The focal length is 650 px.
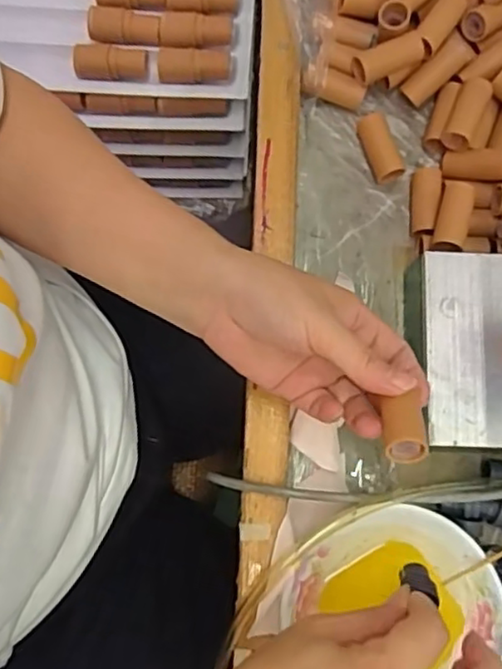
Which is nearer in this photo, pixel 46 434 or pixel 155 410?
pixel 46 434

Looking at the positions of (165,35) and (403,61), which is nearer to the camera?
(403,61)

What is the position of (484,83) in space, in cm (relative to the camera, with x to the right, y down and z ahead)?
(16.2, -17.4, 45.4)

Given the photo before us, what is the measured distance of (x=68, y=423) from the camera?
14.95 inches

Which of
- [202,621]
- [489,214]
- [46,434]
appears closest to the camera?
[46,434]

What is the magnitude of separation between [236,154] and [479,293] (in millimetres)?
278

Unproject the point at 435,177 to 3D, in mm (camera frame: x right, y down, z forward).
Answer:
(129, -110, 457)

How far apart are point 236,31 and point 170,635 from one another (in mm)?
476

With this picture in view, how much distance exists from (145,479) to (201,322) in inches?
7.67

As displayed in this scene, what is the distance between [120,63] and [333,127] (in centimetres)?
17.9

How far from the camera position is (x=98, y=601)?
49.2 centimetres

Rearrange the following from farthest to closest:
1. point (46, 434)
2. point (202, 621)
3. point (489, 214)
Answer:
point (202, 621)
point (489, 214)
point (46, 434)

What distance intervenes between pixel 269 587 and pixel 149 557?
0.20 metres

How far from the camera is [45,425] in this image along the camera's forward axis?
1.176 feet

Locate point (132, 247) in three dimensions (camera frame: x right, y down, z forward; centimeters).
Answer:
(-6.5, -4.8, 35.4)

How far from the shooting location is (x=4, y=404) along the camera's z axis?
10.87 inches

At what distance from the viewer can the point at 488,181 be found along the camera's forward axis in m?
0.45

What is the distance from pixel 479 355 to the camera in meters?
0.40

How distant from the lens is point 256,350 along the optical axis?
359mm

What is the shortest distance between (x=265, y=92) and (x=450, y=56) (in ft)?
0.43

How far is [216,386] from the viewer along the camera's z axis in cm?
63.6

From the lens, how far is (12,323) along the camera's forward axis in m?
0.27
